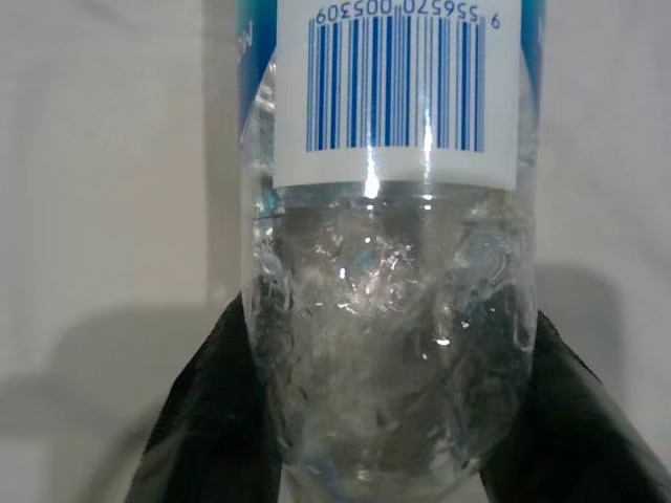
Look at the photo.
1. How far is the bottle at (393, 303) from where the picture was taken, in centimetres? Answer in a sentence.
From the viewpoint of this photo, the bottle at (393, 303) is 6.7 cm away.
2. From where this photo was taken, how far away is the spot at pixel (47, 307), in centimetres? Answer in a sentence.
The spot at pixel (47, 307) lies at roughly 10.6 cm from the camera.
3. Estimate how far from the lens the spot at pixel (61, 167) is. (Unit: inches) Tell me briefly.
The depth of the spot at pixel (61, 167) is 4.3 in.
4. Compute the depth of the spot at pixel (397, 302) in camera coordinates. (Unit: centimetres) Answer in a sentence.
The spot at pixel (397, 302) is at a depth of 6.7 cm.
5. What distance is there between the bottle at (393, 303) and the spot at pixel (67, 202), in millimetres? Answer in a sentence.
The direct distance between the bottle at (393, 303) and the spot at pixel (67, 202) works out to 91 mm.
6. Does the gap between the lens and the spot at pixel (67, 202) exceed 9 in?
nope
